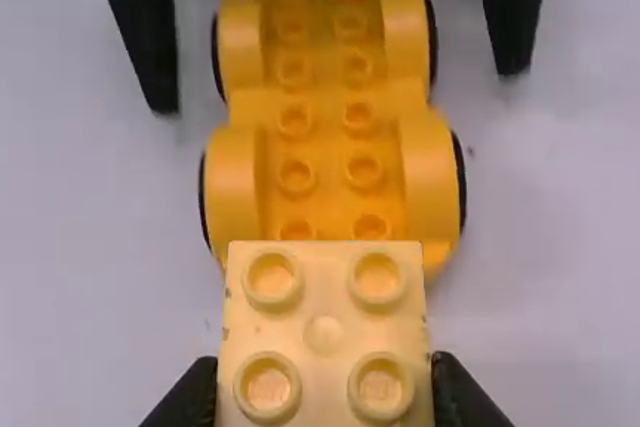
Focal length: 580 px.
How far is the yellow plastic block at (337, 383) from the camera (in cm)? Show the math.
Physical size ≈ 3.1 cm
Opposite edges: (218, 383), (430, 383)
Size in pixels = 430 − 218 = 212 px
Distance = focal length × physical size / size in pixels = 580 × 3.1 / 212 = 8.5 cm
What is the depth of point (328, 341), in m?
0.088
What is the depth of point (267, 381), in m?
0.086
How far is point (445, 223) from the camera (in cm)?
12.6
